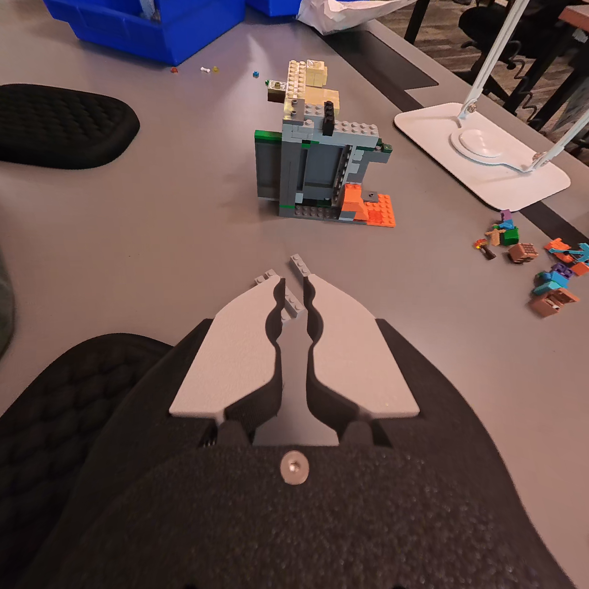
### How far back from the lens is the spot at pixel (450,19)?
Approximately 3.018 m.

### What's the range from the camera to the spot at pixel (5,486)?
Approximately 0.130 m.

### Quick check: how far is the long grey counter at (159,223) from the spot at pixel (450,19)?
Approximately 4.754 m.

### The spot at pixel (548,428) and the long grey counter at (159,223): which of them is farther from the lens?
The long grey counter at (159,223).

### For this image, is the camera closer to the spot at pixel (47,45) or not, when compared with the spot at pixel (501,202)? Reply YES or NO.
NO.

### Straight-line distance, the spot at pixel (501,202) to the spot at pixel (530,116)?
Approximately 2.582 m.

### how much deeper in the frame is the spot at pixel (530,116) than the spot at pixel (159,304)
Approximately 1.708 m.

